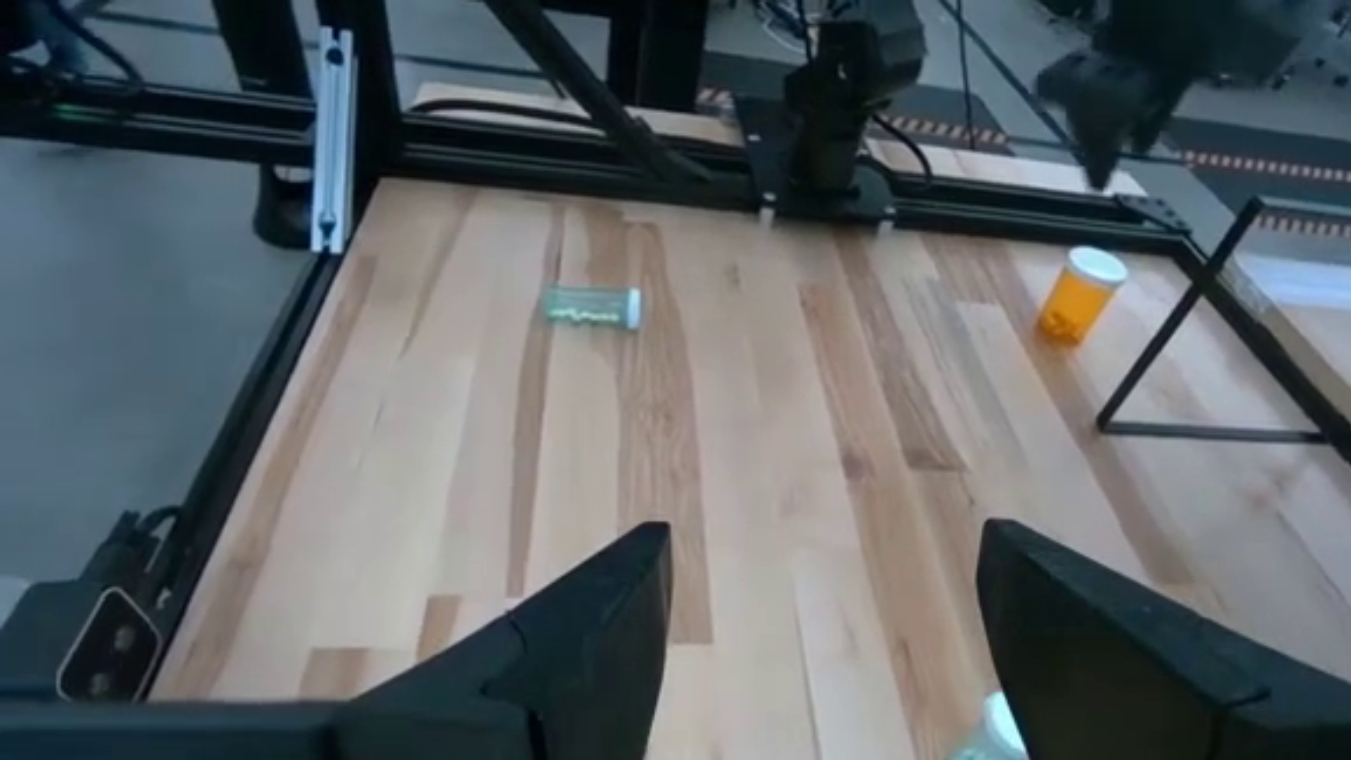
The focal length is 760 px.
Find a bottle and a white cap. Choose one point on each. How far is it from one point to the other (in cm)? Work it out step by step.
Bottle: at (585, 305), depth ≈ 51.9 cm
White cap: at (1099, 267), depth ≈ 56.4 cm
Offset in the image plane ≈ 37.5 cm
Depth offset = 56.4 - 51.9 = 4.5 cm
Straight-line distance = sqrt(offset in the image plane^2 + depth offset^2) = sqrt(37.5^2 + 4.5^2) = 37.8 cm
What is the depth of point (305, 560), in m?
0.355
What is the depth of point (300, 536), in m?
0.362
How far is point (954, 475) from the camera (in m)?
0.474
